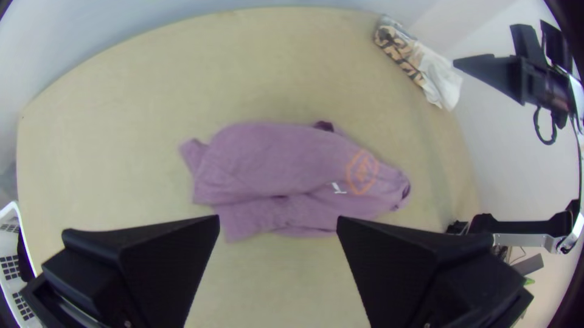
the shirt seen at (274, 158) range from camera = 27.1 cm
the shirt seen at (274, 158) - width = 16.4 cm
